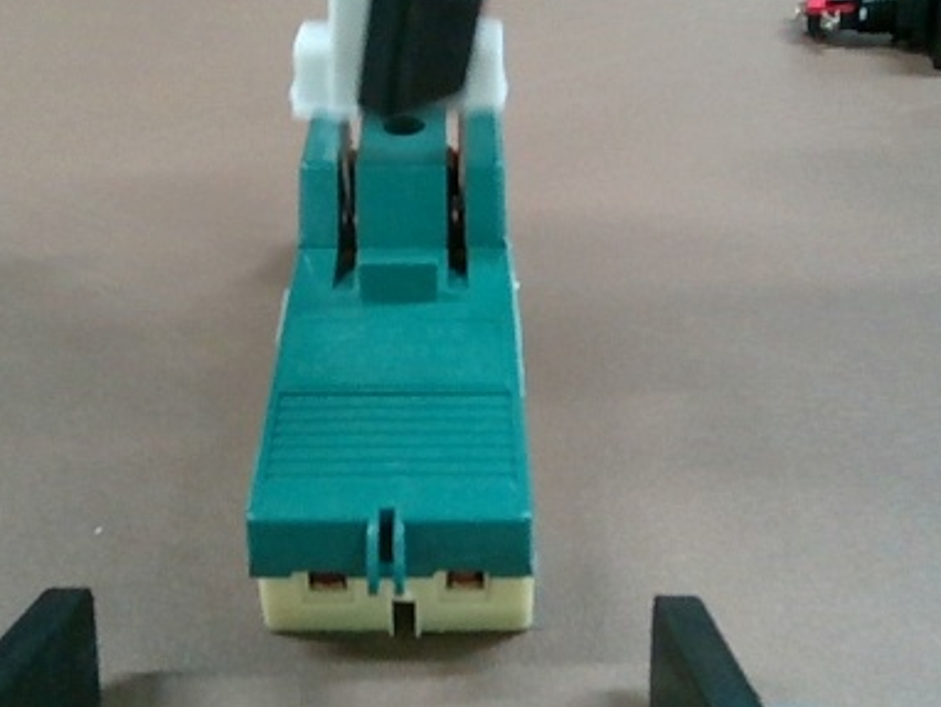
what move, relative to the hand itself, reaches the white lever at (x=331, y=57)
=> 0.011 meters to the left; 0.106 meters up; 0.039 meters forward
